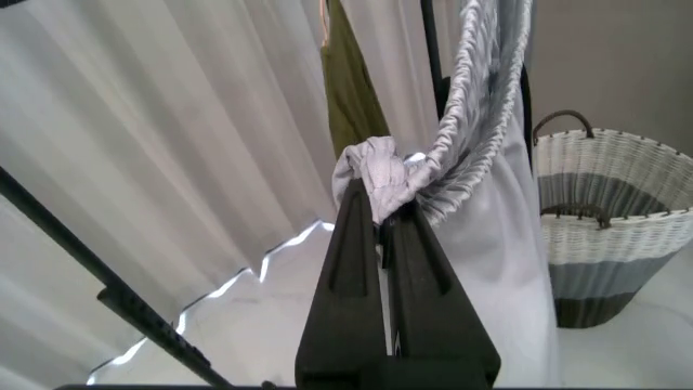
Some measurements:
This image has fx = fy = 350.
* **depth reading for the spot at column 607, row 325:** 0.978 m
* **depth reading for the spot at column 28, row 153:** 1.017 m
* **depth reading for the spot at column 311, row 141:** 1.447 m
* **depth reading for the spot at column 27, row 146:** 1.009 m
